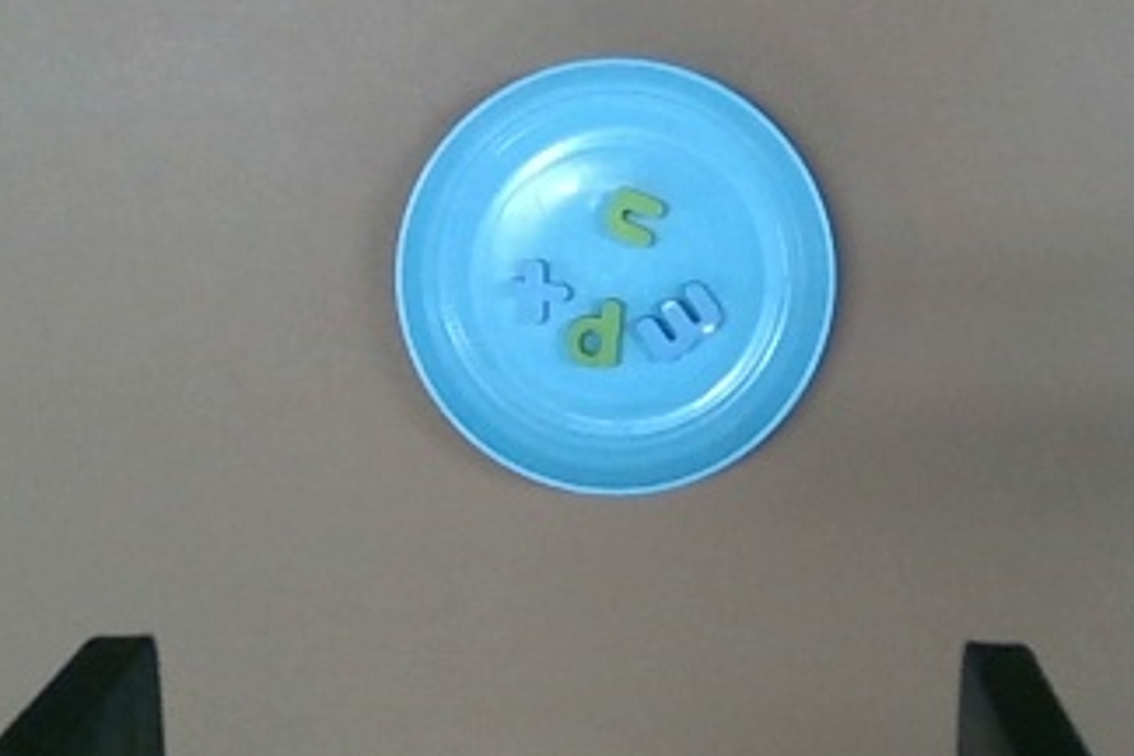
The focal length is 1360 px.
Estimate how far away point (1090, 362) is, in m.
0.65
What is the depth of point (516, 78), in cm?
64.0
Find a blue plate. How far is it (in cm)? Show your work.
Pixel: (614, 236)
Edge pixels: (397, 276), (834, 276)
Size in pixels = 834 - 397 = 437 px
Physical size ≈ 20.0 cm
Distance from the camera = focal length × physical size / size in pixels = 1360 × 20.0 / 437 = 62.2 cm
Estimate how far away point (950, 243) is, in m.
0.64
